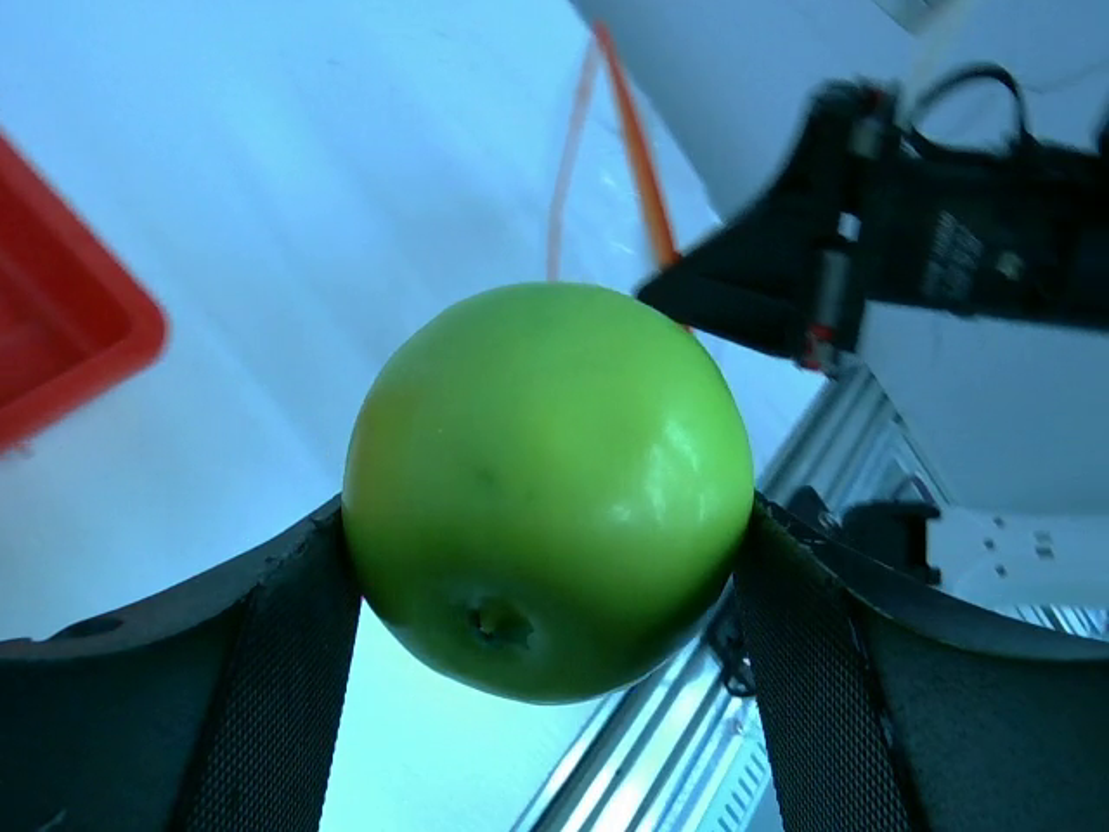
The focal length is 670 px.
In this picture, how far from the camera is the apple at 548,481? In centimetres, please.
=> 9.8 centimetres
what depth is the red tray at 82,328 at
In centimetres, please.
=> 33.8 centimetres
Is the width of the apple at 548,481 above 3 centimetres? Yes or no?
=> Yes
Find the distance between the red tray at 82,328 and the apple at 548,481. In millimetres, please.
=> 344 millimetres
